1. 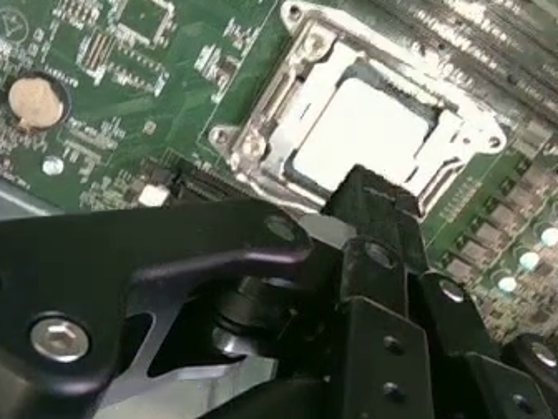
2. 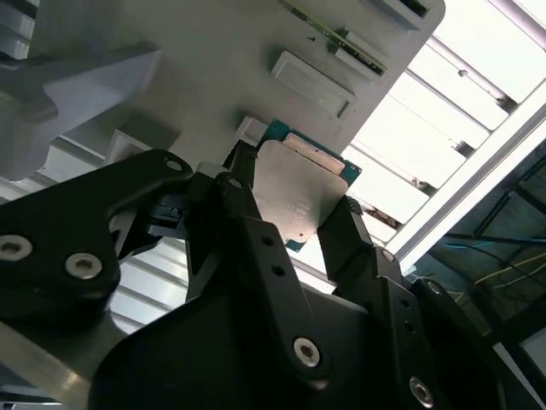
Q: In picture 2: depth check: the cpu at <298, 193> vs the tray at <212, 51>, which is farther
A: The tray is deeper.
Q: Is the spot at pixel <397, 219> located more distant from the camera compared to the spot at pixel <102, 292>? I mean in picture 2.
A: Yes.
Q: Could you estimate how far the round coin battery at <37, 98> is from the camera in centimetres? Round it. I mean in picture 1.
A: Its depth is about 26 centimetres.
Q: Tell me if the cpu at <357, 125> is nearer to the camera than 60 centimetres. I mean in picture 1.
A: Yes.
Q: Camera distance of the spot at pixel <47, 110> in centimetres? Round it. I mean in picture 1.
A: I'd estimate 27 centimetres.
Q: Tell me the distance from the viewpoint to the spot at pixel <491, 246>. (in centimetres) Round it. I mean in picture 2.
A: Approximately 125 centimetres.
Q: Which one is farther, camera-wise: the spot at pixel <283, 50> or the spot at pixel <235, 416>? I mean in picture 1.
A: The spot at pixel <283, 50>, I'd say.
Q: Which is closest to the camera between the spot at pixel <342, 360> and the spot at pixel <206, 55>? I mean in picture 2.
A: The spot at pixel <342, 360>, by the look of it.
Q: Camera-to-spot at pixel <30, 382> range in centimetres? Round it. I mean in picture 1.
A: Around 7 centimetres.
